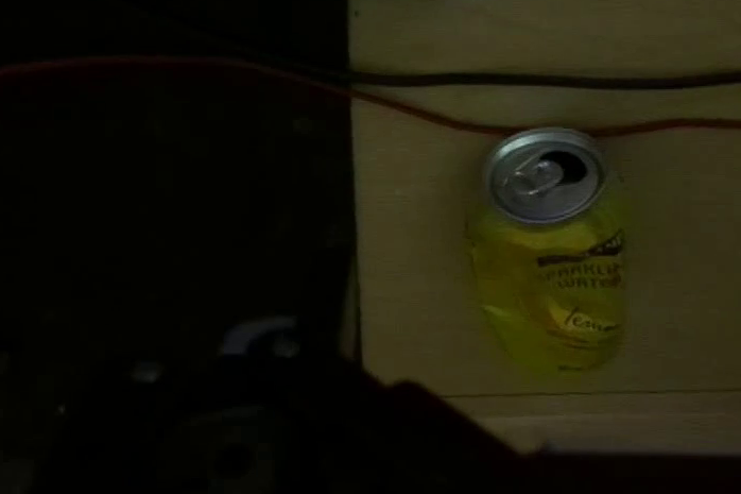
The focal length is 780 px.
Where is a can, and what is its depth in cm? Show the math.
Pixel: (551, 291)
Opposite edges: (464, 250), (626, 250)
Apparent size = 626 - 464 = 162 px
Actual size ~ 7.2 cm
Depth = focal length * actual size / apparent size = 780 * 7.2 / 162 = 34.7 cm
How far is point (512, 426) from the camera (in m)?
0.538
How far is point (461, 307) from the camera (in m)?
0.445
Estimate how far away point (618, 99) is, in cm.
33.8
